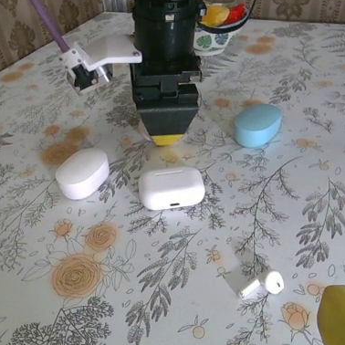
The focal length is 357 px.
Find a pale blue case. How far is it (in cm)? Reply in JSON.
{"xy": [257, 125], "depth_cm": 36.6}
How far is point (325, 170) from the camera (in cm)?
33.8
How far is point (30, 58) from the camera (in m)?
0.658
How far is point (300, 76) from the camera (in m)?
0.480
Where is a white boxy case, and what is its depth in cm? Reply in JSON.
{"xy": [172, 189], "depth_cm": 31.5}
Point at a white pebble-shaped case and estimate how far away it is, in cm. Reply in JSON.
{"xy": [82, 173], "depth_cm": 34.1}
